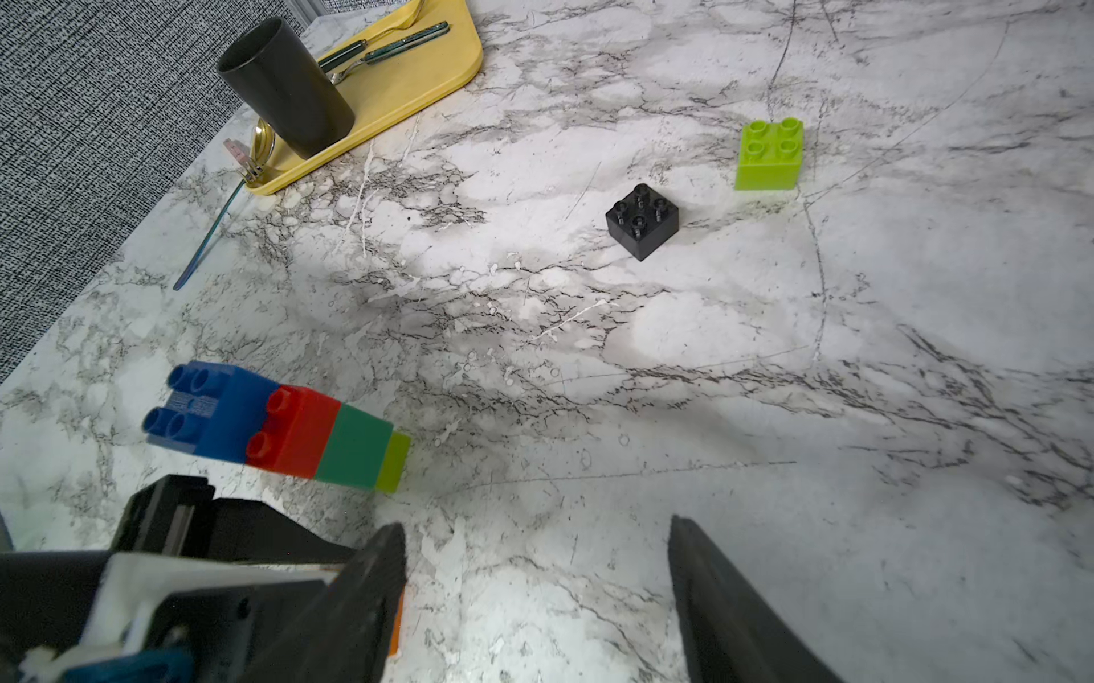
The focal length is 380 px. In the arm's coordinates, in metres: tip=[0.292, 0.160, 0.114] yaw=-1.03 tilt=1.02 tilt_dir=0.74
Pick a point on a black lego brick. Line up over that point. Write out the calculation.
Black lego brick: pixel (644, 219)
Going straight down, the gripper lands at: (605, 559)
Gap right in the picture ≈ 0.042 m
Gap up in the picture ≈ 0.166 m
Picture right, in the arm's axes = (cos(yaw), sin(yaw)) = (cos(-1.03), sin(-1.03)) = (0.515, -0.857)
Picture up, in the arm's axes = (-sin(yaw), cos(yaw)) = (0.857, 0.515)
Move = gap right × picture right + gap up × picture up = 0.042 × (0.515, -0.857) + 0.166 × (0.857, 0.515) = (0.164, 0.049) m
Target = tip + move = (0.292, 0.160) + (0.164, 0.049) = (0.456, 0.209) m
Length of the move = √(0.164² + 0.049²) = 0.171 m
Lined up to begin with (within 0.02 m)? 0.171 ≥ 0.02, so no
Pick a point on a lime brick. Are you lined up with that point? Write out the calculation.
Lime brick: pixel (769, 162)
Going straight down, the gripper lands at: (605, 559)
Gap right in the picture ≈ 0.116 m
Gap up in the picture ≈ 0.187 m
Picture right, in the arm's axes = (cos(yaw), sin(yaw)) = (cos(-1.03), sin(-1.03)) = (0.515, -0.857)
Picture up, in the arm's axes = (-sin(yaw), cos(yaw)) = (0.857, 0.515)
Move = gap right × picture right + gap up × picture up = 0.116 × (0.515, -0.857) + 0.187 × (0.857, 0.515) = (0.220, -0.003) m
Target = tip + move = (0.292, 0.160) + (0.220, -0.003) = (0.512, 0.157) m
Length of the move = √(0.220² + (-0.003)²) = 0.220 m
Lined up (within 0.02 m)? 0.220 ≥ 0.02, so no
